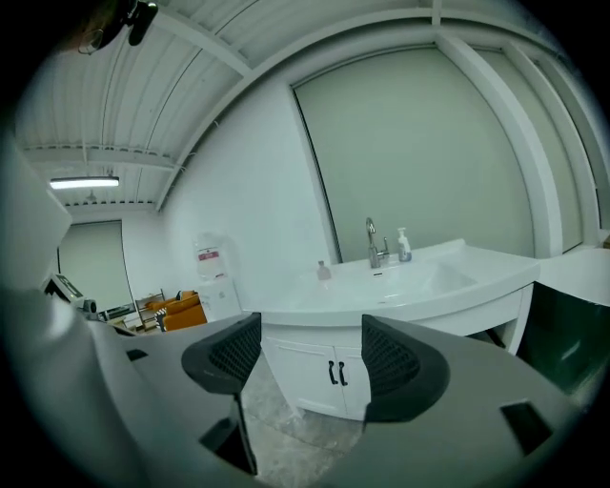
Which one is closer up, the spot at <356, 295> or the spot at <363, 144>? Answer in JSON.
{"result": "spot at <356, 295>"}
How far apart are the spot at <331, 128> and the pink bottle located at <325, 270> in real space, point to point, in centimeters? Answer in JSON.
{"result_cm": 107.7}
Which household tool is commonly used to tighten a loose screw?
A screwdriver
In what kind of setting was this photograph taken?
It was taken indoors, in a room with white walls and a ridged white ceiling.
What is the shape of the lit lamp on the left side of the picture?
The lamp is long, narrow and straight, like a bar.
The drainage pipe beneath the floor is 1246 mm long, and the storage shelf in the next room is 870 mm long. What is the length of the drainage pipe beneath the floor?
1246 mm
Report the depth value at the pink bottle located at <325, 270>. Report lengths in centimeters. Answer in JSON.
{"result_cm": 80.2}
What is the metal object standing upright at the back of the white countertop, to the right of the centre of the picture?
A faucet
